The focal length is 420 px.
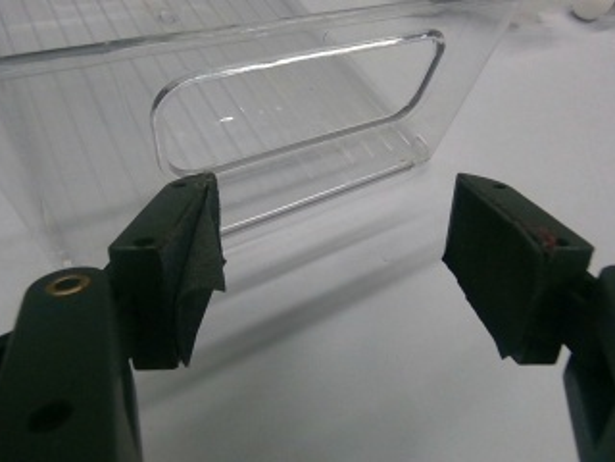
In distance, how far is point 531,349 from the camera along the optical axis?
0.262 feet

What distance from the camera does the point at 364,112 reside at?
7.76 inches

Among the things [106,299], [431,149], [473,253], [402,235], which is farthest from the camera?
[431,149]

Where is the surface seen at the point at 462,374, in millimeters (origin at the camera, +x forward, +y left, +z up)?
(134, -50, -47)

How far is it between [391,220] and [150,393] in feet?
0.34

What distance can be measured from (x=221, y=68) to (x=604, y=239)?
0.587 feet

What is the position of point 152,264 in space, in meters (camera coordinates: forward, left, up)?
(0.071, 0.026, -0.006)

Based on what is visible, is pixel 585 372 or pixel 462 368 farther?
pixel 462 368

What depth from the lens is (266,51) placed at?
0.09 m

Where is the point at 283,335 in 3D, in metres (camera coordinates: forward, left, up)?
(0.131, 0.007, -0.033)

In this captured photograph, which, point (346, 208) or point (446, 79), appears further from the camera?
point (346, 208)

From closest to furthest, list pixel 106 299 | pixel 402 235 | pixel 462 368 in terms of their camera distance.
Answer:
1. pixel 106 299
2. pixel 462 368
3. pixel 402 235

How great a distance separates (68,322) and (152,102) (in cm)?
4.6

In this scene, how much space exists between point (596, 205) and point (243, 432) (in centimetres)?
18.4

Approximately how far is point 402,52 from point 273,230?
0.14 m

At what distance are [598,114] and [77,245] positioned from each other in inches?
10.60

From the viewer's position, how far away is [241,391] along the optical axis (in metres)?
0.12

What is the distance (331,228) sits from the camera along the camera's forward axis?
15.7 cm

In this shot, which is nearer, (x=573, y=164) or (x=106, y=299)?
(x=106, y=299)

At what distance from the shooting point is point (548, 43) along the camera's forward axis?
0.886ft

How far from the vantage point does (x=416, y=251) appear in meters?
0.16

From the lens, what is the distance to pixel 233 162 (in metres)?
0.16

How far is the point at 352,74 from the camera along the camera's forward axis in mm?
213
